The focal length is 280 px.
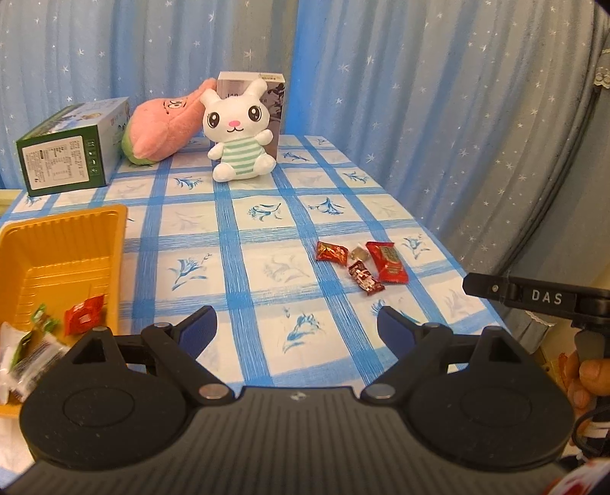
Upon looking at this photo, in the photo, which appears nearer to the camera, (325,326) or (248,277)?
(325,326)

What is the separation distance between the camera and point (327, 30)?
0.620 m

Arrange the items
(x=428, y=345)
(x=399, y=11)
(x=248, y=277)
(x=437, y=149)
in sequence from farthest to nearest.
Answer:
(x=437, y=149)
(x=399, y=11)
(x=248, y=277)
(x=428, y=345)

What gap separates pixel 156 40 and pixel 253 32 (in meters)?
0.282

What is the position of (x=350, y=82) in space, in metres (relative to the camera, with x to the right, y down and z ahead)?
(0.151, -0.449, 0.705)

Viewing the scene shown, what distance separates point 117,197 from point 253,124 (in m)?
0.279

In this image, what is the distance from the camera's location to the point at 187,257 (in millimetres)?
360

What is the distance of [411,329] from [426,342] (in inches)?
0.72

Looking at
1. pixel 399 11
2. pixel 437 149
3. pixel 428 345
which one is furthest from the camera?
pixel 437 149

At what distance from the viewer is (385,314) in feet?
0.409

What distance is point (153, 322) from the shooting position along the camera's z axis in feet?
0.917

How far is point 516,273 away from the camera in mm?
1008

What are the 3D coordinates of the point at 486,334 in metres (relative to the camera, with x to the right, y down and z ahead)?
(0.064, 0.032, 0.077)

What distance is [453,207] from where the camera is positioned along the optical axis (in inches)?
40.07

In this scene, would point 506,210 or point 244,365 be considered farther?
point 506,210

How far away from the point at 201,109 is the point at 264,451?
23.03 inches

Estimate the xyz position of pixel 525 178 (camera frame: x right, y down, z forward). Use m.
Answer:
(0.933, -0.255, 0.869)

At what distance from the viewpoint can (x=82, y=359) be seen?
0.066 metres

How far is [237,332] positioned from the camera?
291mm

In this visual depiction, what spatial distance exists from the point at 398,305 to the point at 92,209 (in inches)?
16.73

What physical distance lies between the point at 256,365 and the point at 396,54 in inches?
32.14

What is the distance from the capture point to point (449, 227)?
43.47 inches

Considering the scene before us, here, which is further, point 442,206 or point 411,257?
point 442,206
